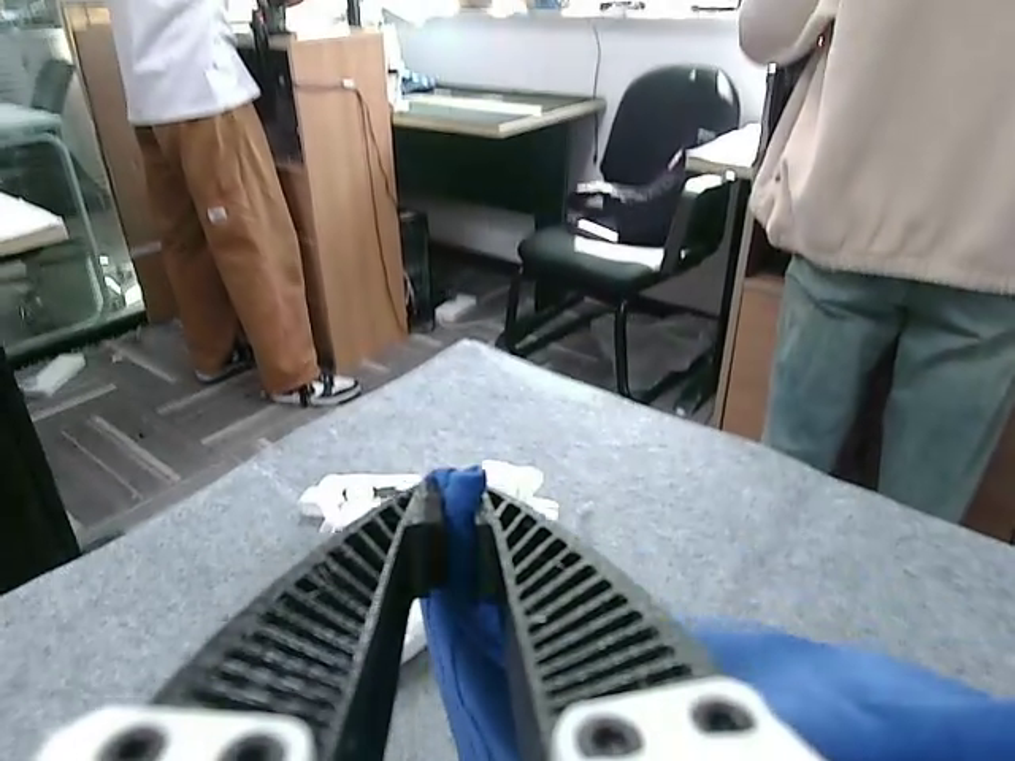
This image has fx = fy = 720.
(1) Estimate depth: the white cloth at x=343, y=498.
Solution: 0.55 m
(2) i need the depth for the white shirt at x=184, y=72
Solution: 1.65 m
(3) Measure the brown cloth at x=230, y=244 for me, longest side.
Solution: 0.74 m
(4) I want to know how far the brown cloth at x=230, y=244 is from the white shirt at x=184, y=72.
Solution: 0.41 m
